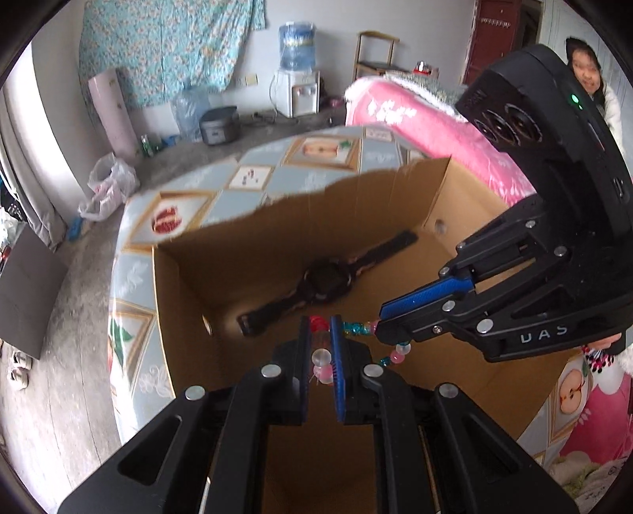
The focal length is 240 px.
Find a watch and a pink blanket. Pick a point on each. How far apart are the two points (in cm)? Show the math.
Watch: at (326, 280), depth ≈ 24.5 cm
Pink blanket: at (374, 101), depth ≈ 57.8 cm
Difference across the image ≈ 52.4 cm
Depth difference = 57.8 - 24.5 = 33.3 cm
Distance = √(difference across the image² + depth difference²) = √(52.4² + 33.3²) = 62.1 cm
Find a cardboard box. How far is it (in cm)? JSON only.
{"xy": [214, 273], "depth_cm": 20.1}
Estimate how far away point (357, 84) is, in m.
0.625
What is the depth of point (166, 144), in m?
1.395
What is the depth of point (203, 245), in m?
0.173
